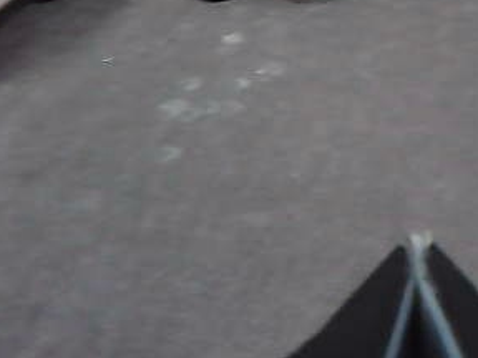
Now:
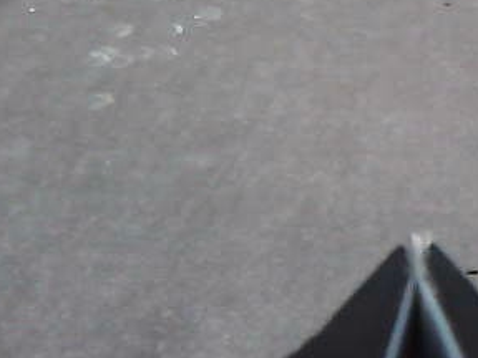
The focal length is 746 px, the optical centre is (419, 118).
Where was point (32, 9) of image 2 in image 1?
[108, 58]
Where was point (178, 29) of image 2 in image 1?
[242, 83]
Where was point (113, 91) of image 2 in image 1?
[180, 145]
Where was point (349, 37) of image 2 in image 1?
[403, 97]
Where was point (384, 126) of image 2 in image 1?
[433, 192]
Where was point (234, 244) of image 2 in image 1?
[287, 307]
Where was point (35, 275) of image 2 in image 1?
[102, 328]
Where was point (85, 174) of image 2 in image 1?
[151, 229]
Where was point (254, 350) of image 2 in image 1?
out of view
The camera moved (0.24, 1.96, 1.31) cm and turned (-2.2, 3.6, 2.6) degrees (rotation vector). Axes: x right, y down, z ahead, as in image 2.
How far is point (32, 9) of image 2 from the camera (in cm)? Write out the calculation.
Same point in image 1: (108, 58)
Lens distortion: small
Corrected for the turn = (108, 58) rotated by (2.2, -3.6, -2.6) degrees = (47, 43)
Disparity in y = 43 − 9 = 34 px
Pixels from centre = 43 − 118 = -75 px
Depth = (focal length × move down − pixels from centre × move ahead) ÷ disparity = (746 × 1.96 − (-75) × 1.31) ÷ 34 = (1462.16 − (-98.25)) ÷ 34 = 1560.41 ÷ 34 = 45.9 cm
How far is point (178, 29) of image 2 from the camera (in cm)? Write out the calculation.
Same point in image 1: (242, 83)
Lens distortion: small
Corrected for the turn = (242, 83) rotated by (2.2, -3.6, -2.6) degrees = (189, 63)
Disparity in y = 63 − 29 = 34 px
Pixels from centre = 63 − 118 = -55 px
Depth = (focal length × move down − pixels from centre × move ahead) ÷ disparity = (746 × 1.96 − (-55) × 1.31) ÷ 34 = (1462.16 − (-72.05)) ÷ 34 = 1534.21 ÷ 34 = 45.1 cm
